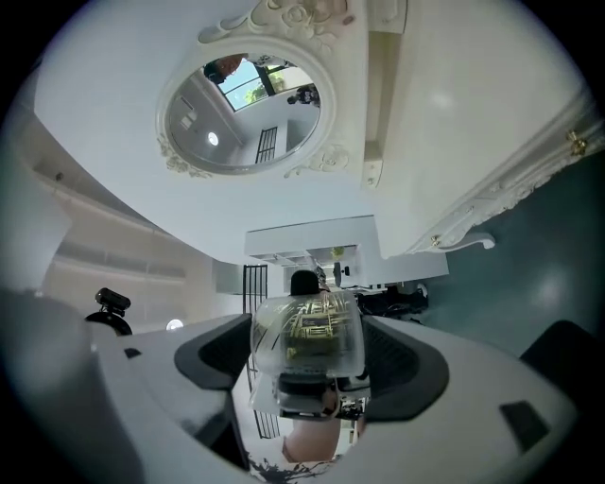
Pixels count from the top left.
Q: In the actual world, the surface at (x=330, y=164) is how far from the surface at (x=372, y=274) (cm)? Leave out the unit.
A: 91.5
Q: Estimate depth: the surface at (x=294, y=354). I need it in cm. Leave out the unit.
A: 8.8
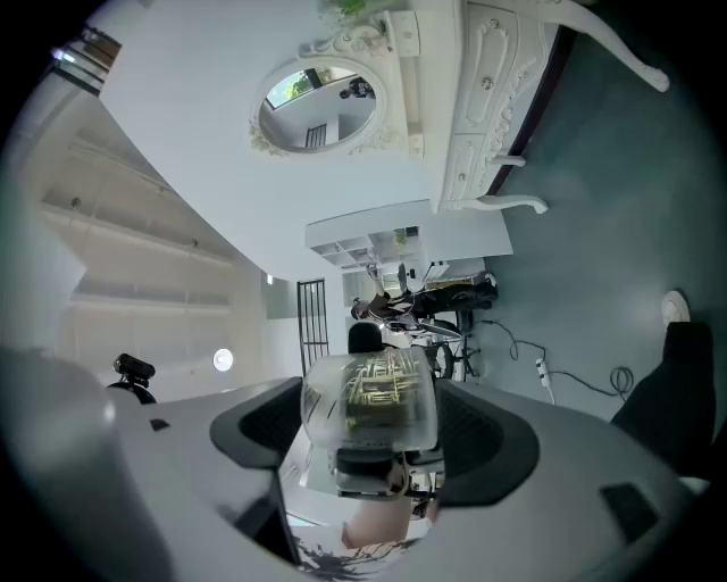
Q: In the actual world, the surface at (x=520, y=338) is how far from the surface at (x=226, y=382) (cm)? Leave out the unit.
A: 538.4
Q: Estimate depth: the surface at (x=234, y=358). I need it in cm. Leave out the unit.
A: 347.1
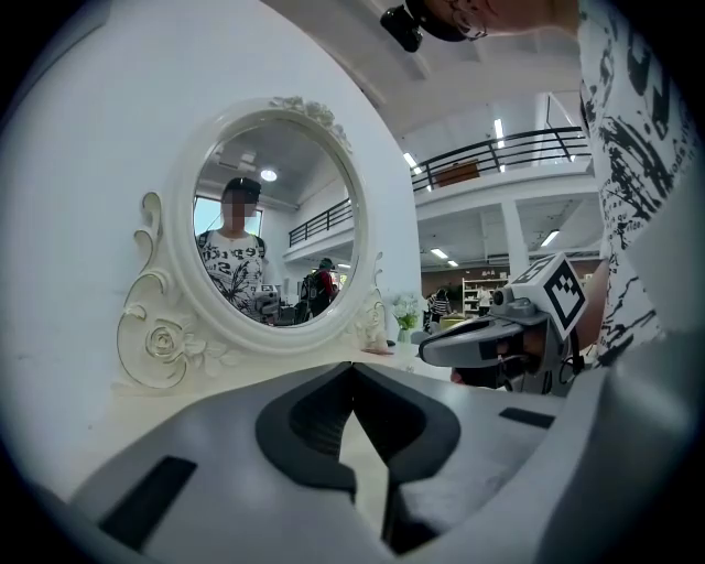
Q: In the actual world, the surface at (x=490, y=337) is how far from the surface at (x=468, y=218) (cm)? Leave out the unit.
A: 361.8
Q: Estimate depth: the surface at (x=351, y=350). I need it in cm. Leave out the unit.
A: 46.3
